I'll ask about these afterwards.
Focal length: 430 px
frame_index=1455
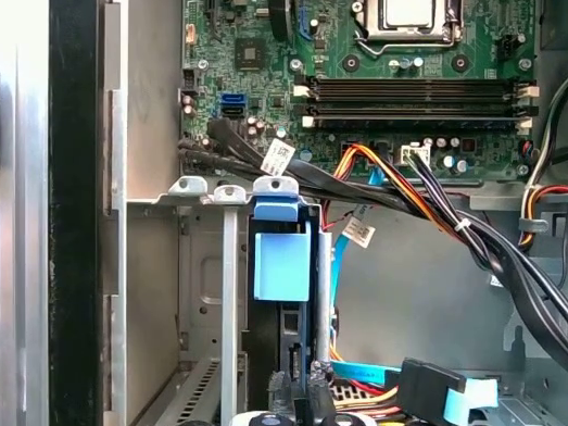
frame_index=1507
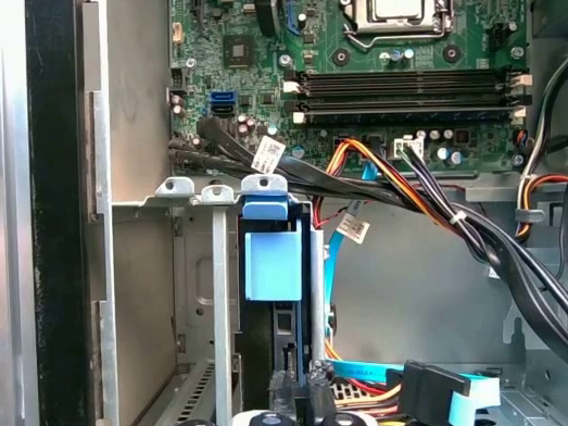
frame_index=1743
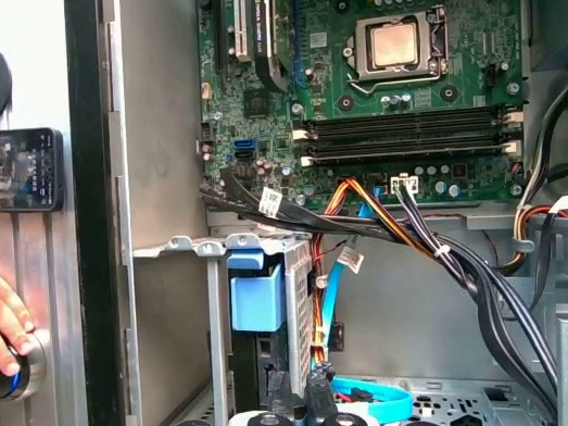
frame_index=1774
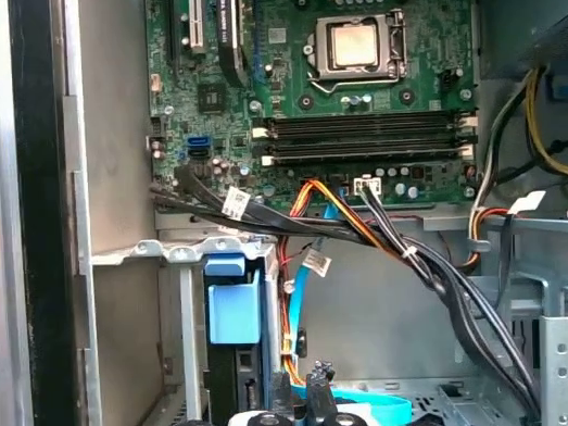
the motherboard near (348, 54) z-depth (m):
0.32
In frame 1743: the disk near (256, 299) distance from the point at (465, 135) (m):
0.20
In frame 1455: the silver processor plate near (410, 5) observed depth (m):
0.30
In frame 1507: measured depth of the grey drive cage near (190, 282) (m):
0.32
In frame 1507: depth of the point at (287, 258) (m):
0.16
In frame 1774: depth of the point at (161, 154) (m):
0.32
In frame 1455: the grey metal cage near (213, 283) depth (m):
0.32
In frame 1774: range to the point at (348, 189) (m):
0.32
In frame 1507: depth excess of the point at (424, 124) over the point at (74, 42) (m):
0.14
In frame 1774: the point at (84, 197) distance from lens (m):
0.18
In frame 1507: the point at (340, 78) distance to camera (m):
0.29
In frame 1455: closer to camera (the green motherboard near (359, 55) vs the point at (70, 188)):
point at (70, 188)
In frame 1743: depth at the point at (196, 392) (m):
0.32
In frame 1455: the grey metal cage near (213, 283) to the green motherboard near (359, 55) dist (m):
0.20
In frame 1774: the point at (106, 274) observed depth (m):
0.25
